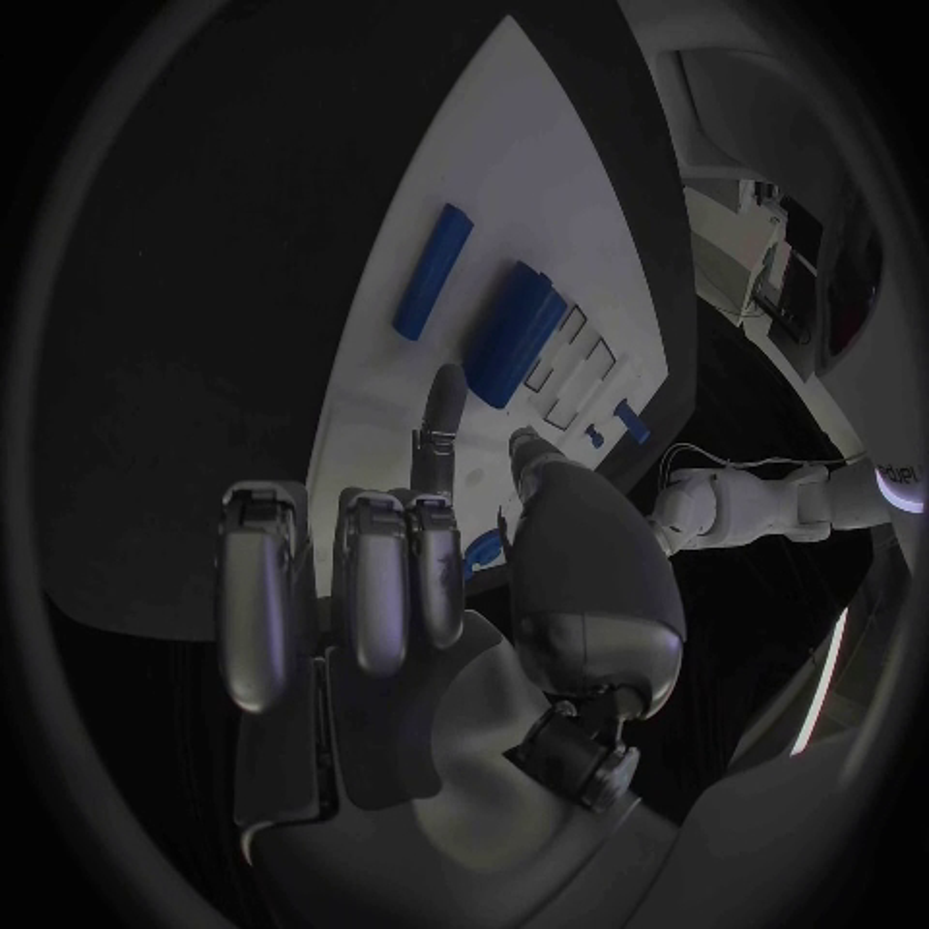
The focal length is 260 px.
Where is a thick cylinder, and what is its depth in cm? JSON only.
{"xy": [511, 329], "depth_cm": 11.8}
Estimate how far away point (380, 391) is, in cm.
13.8
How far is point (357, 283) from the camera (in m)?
0.102
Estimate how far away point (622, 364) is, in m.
0.218
